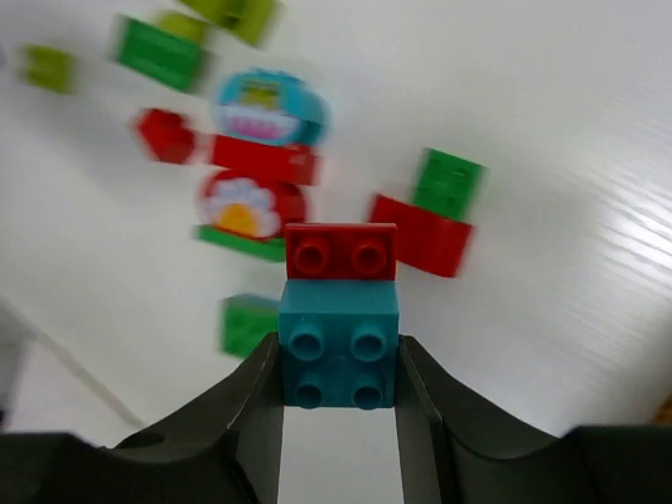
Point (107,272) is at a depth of 0.386 m.
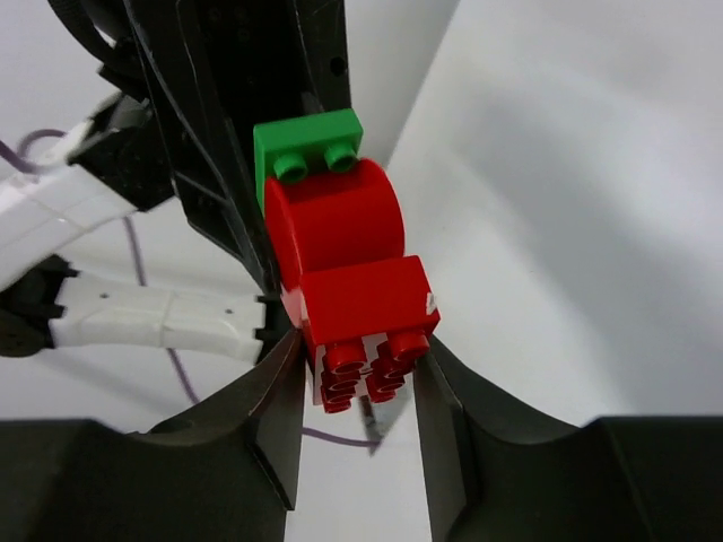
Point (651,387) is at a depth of 0.253 m.
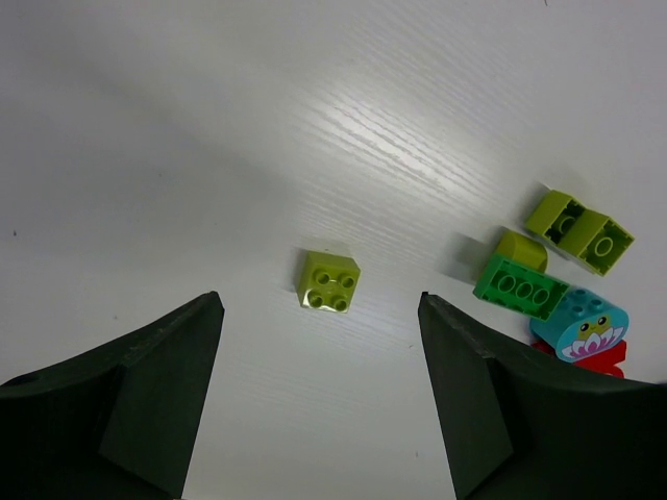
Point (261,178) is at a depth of 0.237 m.
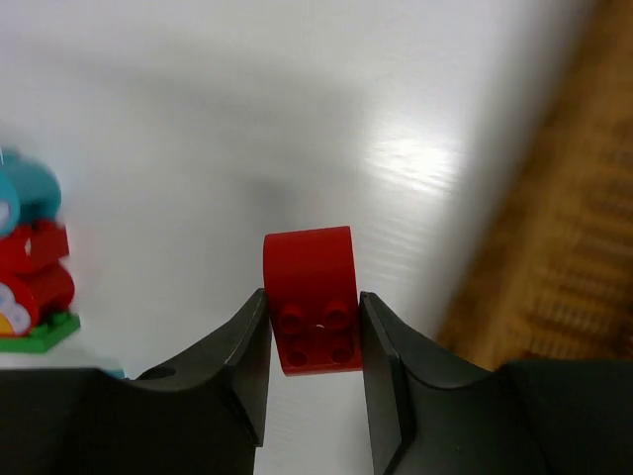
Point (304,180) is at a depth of 0.214 m.
